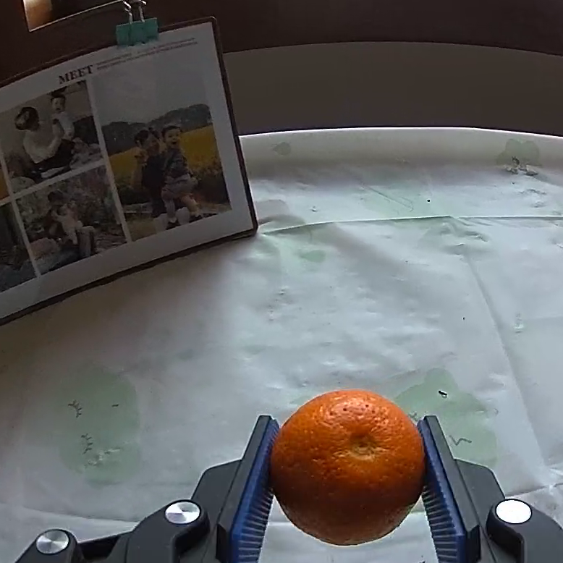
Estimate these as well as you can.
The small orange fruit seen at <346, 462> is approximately 4 cm in width.
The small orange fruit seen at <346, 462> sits 9 cm from the camera.
